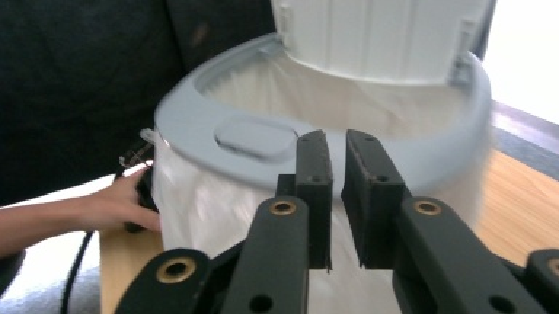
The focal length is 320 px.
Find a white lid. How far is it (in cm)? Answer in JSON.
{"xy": [377, 23], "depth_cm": 24.0}
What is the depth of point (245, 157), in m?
0.140
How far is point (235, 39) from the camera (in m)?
1.228
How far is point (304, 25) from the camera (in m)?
0.268
